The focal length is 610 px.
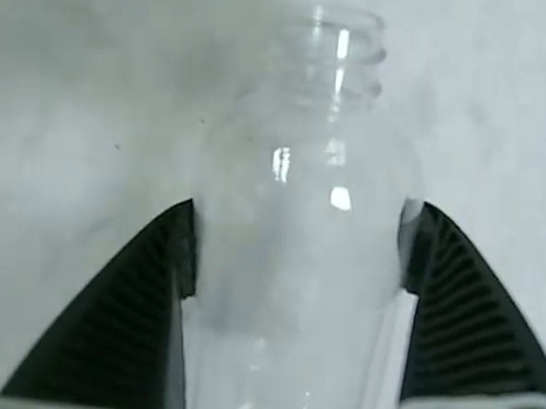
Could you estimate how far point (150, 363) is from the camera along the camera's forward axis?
94 mm

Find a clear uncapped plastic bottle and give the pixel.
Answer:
[302,145]

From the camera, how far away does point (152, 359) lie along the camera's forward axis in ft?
0.313

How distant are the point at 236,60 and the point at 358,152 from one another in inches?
1.46

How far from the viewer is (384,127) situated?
150 mm

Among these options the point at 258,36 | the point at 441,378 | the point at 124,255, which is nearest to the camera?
the point at 441,378

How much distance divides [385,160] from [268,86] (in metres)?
0.034

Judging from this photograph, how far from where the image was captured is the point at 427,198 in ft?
0.532

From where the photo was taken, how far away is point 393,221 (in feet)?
0.487

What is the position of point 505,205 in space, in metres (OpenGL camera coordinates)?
(0.063, 0.000, -0.162)

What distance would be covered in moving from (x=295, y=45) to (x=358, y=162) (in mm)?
32

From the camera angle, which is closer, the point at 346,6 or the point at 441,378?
the point at 441,378

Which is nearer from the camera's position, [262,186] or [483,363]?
[483,363]

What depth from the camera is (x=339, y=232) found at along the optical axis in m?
0.147

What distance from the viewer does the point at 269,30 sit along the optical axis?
14.5 centimetres

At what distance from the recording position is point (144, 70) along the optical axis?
0.495 feet

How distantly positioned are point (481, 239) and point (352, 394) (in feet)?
0.177

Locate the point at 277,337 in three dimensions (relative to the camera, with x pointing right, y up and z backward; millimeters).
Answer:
(1, -33, -156)
